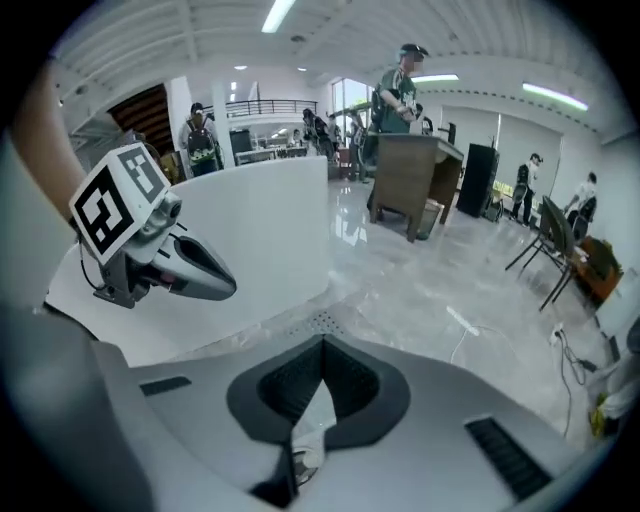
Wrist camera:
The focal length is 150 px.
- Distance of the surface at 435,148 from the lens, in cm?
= 66.5
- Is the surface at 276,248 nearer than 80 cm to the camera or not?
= Yes.
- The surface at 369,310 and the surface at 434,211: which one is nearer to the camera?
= surface at 369,310
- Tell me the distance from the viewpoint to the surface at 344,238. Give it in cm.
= 114.3
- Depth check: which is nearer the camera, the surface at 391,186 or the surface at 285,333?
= surface at 285,333
